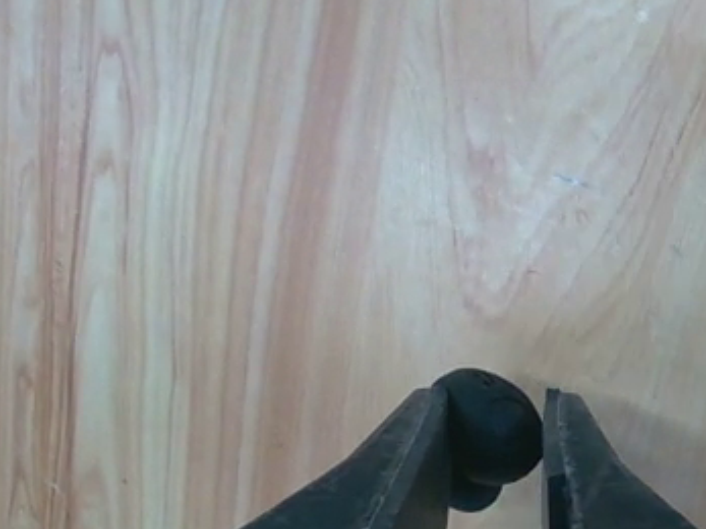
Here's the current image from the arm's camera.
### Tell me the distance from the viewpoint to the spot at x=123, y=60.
About 19.7 cm from the camera.

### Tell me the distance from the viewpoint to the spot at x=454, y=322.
About 17.0 cm from the camera.

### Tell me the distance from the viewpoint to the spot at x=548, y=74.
About 15.2 cm from the camera.

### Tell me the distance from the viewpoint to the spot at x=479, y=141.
About 16.0 cm from the camera.

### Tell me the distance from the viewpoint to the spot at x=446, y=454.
About 15.1 cm from the camera.

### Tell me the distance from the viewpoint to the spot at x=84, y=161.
About 20.7 cm from the camera.

